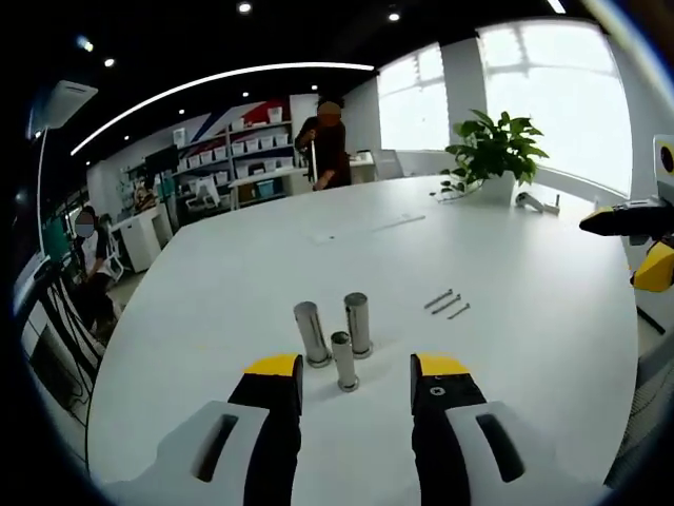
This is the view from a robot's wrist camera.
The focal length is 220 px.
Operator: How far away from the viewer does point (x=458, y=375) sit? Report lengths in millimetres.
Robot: 77
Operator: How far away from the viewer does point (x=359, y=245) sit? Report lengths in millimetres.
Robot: 427
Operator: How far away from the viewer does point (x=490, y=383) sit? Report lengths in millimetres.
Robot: 147
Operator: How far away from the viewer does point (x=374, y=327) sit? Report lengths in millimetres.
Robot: 233
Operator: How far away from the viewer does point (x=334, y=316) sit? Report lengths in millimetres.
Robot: 253
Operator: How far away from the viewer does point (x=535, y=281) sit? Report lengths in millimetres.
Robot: 262
